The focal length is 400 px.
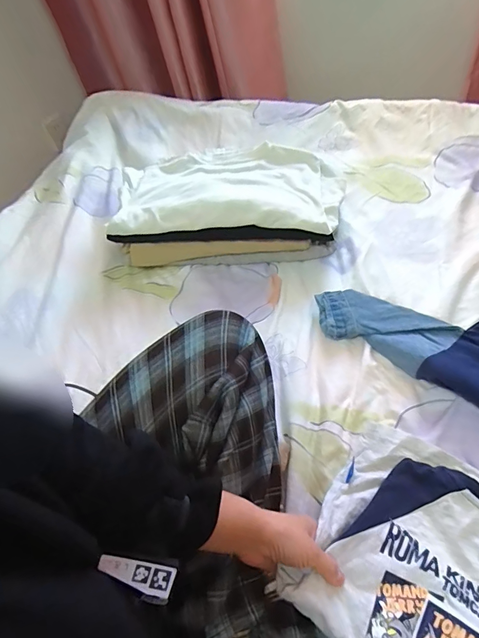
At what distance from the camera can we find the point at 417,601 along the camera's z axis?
0.36m

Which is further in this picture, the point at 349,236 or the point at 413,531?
the point at 349,236

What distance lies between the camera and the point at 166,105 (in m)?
1.11

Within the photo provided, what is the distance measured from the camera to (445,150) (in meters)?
0.84

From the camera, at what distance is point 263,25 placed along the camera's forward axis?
4.491 feet

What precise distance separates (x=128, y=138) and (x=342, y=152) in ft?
1.70

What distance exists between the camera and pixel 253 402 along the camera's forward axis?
0.45 metres

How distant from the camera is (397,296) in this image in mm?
643

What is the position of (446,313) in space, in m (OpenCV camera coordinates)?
(0.335, -0.007, 0.607)

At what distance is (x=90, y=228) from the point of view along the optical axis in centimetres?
89.6

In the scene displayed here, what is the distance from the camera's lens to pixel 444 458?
464 mm

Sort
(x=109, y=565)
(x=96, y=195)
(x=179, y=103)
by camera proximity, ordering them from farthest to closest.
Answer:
(x=179, y=103)
(x=96, y=195)
(x=109, y=565)

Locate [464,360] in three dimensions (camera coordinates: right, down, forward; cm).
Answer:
(32.0, 6.1, 52.3)

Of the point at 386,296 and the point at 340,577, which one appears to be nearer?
the point at 340,577

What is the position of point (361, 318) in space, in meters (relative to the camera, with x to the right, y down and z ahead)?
(0.196, 0.002, 0.614)

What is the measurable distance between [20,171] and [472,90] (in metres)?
1.50

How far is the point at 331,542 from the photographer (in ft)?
1.32

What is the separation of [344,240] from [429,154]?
1.047 ft

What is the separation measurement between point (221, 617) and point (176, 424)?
7.78 inches

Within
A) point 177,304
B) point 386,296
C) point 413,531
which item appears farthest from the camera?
point 177,304

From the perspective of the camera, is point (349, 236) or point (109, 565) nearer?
point (109, 565)

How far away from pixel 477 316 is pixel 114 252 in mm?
670

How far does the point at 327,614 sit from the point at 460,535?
0.17 metres
